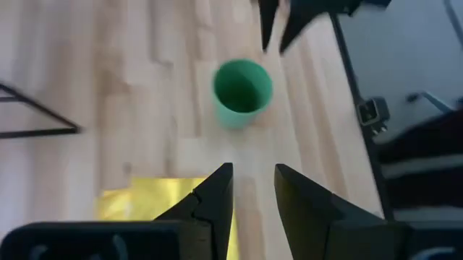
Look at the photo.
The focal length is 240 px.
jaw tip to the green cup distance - 322 mm
